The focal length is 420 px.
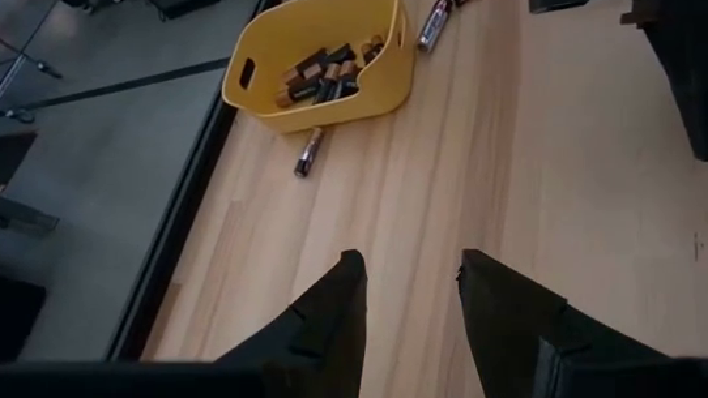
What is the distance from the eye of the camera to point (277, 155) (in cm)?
37.3

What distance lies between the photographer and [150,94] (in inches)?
95.72

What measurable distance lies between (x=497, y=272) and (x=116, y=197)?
234.8 cm

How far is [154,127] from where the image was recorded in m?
2.24

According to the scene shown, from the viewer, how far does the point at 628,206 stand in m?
0.22

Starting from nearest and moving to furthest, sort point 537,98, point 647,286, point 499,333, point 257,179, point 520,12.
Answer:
point 499,333 < point 647,286 < point 537,98 < point 520,12 < point 257,179

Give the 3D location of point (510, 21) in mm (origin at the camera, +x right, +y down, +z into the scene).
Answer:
(117, -133, 312)

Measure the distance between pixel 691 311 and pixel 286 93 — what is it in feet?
1.07

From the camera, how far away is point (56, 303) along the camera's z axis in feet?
6.41

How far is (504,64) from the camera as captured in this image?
11.68 inches

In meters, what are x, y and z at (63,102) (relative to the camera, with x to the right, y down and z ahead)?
(-2.051, -0.683, 3.024)

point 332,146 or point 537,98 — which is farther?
point 332,146

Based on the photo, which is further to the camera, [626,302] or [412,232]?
[412,232]

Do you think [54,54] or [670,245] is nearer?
[670,245]

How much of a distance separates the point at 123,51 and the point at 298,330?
11.128 ft

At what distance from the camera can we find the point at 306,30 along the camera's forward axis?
37.6 cm

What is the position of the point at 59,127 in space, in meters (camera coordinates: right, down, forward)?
(-1.962, -0.479, 2.856)

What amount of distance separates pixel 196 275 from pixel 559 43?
0.33 metres

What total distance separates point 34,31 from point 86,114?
180.2 centimetres

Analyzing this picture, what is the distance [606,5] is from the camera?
10.89 inches

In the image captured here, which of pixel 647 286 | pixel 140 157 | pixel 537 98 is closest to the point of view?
pixel 647 286

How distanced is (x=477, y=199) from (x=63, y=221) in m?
2.58

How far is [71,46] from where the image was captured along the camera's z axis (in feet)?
11.46
